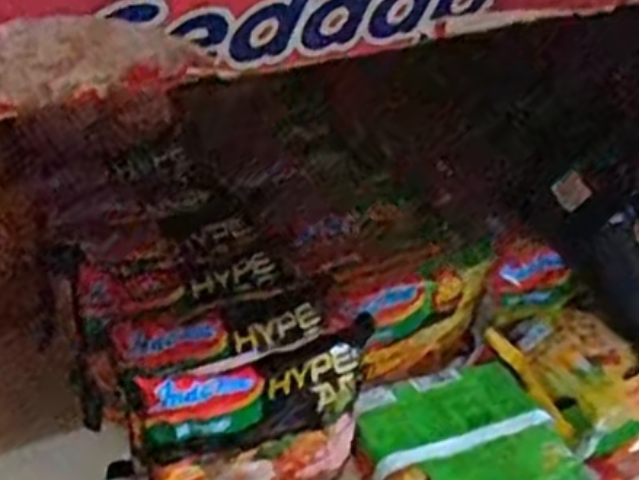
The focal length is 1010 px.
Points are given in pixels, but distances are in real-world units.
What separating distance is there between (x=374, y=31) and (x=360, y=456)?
377mm

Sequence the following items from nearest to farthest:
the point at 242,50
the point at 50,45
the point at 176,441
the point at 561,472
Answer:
the point at 50,45 → the point at 242,50 → the point at 176,441 → the point at 561,472

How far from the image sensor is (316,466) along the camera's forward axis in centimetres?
56.4

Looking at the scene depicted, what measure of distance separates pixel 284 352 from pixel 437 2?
0.971 feet

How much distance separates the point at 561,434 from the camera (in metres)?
0.61

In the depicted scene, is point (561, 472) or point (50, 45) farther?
point (561, 472)

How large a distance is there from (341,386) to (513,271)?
0.16 metres

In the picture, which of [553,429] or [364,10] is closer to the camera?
[364,10]

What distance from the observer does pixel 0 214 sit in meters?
0.62

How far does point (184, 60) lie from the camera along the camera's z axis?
0.25 m

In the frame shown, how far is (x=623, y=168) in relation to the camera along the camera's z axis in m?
0.68

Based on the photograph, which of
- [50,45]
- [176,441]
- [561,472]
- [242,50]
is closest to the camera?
[50,45]

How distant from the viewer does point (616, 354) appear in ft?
2.05

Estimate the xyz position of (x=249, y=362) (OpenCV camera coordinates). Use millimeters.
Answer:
(-38, 66, 540)

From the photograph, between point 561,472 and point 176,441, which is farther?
point 561,472

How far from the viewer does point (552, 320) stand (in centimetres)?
63.8

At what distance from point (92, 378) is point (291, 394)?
13.7 centimetres

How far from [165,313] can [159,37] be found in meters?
0.34

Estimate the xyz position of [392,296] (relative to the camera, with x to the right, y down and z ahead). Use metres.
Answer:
(0.044, 0.034, 0.619)

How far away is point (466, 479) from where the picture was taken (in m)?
0.57

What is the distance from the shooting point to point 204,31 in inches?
9.62

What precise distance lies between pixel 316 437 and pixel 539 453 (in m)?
0.14

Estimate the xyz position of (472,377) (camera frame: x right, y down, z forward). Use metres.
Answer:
(0.093, 0.084, 0.623)
